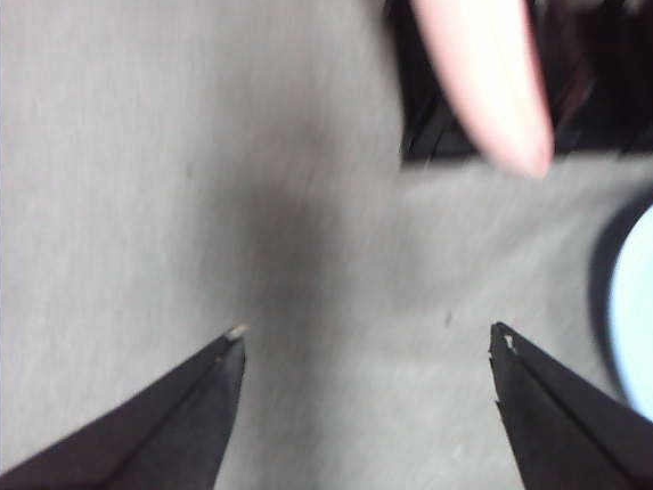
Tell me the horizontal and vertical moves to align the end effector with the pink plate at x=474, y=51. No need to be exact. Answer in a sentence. The alignment correction needed for the pink plate at x=474, y=51 in the gripper's frame is 0.04 m to the right and 0.06 m up.
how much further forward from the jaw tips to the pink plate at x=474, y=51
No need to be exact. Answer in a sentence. Along where the gripper points, the separation between its tips and the pink plate at x=474, y=51 is 0.13 m.
